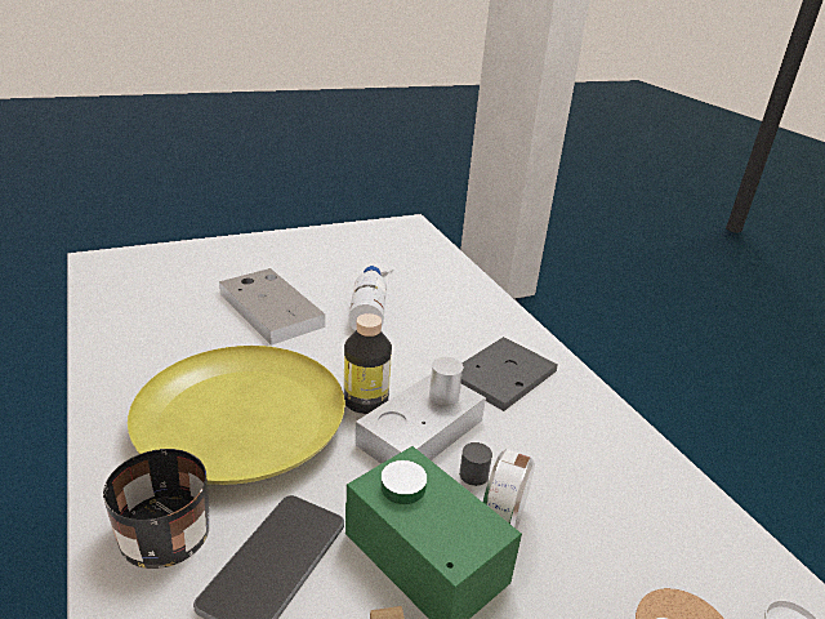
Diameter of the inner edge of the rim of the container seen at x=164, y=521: 8.9 centimeters
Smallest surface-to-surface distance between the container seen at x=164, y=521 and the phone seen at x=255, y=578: 3.6 centimeters
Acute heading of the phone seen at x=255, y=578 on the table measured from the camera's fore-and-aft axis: 23 degrees
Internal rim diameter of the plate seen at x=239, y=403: 24.7 centimeters
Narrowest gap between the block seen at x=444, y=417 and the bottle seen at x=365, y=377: 2.2 centimeters
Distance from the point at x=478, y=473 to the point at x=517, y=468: 9.1 centimeters
